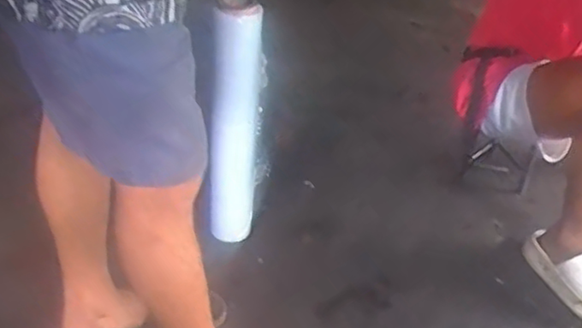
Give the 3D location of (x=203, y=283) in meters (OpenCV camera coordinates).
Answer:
(-0.115, 0.157, 0.845)

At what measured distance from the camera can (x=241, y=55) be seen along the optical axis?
115.1 centimetres

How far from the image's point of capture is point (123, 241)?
81.5 centimetres

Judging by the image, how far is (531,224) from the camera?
1.476m

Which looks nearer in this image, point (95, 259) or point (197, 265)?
point (197, 265)

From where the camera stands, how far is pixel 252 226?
4.676 ft

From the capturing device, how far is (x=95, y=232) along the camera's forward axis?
988mm

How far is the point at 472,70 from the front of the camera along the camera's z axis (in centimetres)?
137.8

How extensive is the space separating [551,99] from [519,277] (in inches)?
14.65

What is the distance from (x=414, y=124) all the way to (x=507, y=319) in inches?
29.18

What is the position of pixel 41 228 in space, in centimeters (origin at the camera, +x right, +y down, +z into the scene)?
(-55.9, 14.4, 145.4)

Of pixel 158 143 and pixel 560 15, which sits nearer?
pixel 158 143

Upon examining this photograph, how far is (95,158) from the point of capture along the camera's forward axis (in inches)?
32.95

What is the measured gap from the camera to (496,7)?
57.03 inches

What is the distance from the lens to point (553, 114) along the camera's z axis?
4.281 feet

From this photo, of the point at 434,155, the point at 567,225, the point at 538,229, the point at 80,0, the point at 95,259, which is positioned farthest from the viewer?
the point at 434,155

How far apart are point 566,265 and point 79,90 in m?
0.989

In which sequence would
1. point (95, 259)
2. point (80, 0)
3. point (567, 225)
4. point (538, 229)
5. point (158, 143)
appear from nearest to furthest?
point (80, 0) → point (158, 143) → point (95, 259) → point (567, 225) → point (538, 229)

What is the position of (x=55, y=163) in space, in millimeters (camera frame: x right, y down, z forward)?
(-330, -1, 908)

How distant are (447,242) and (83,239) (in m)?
0.802

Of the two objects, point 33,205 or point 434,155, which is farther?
point 434,155

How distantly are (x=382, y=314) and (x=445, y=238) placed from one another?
12.15 inches

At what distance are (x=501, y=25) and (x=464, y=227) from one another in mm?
471
